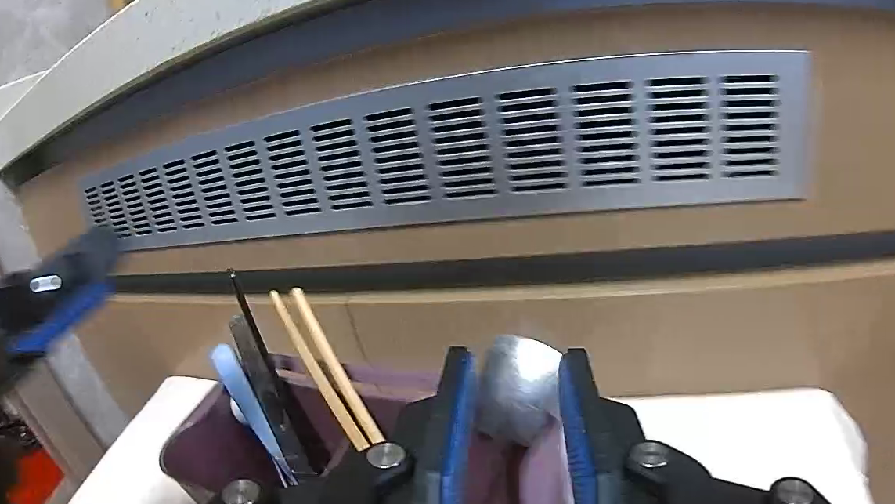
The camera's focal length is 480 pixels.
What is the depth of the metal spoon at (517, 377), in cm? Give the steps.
Physical size ~ 4.4 cm
Edge pixels: (516, 443), (519, 336)
Apparent size = sqrt((519 - 516)**2 + (443 - 336)**2) = 107 px
Depth = focal length * physical size / apparent size = 480 * 4.4 / 107 = 19.7 cm
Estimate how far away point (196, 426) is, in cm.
19.6
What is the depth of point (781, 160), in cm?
22.4
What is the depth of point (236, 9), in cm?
21.0
